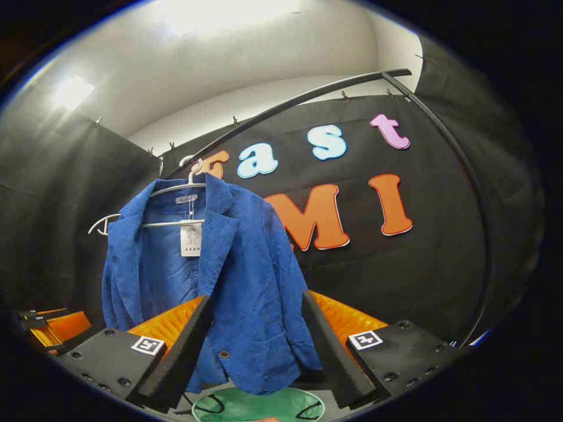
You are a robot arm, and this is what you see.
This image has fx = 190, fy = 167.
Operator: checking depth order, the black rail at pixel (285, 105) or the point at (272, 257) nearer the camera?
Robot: the black rail at pixel (285, 105)
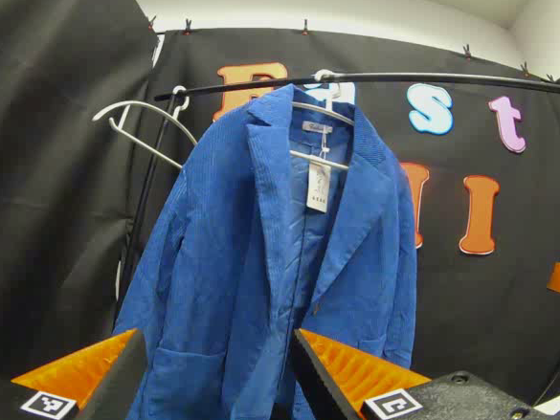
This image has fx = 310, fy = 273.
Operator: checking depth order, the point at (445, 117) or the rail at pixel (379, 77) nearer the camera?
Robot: the rail at pixel (379, 77)
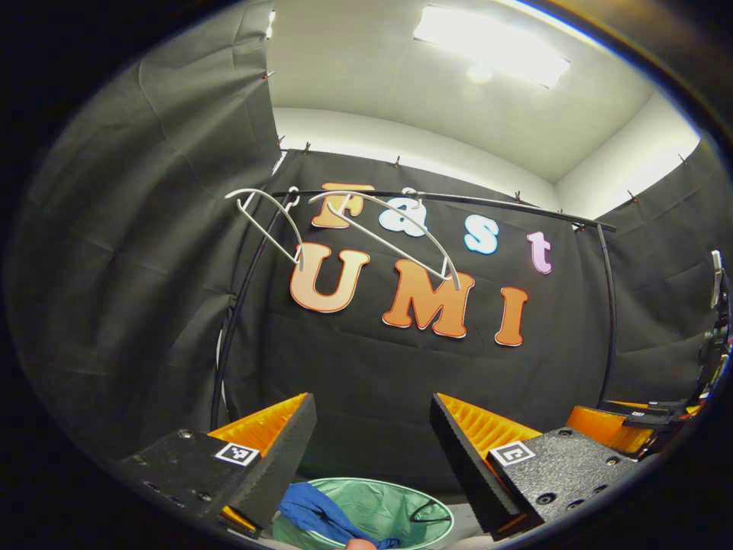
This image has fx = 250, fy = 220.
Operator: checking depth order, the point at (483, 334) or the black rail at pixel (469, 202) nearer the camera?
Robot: the black rail at pixel (469, 202)
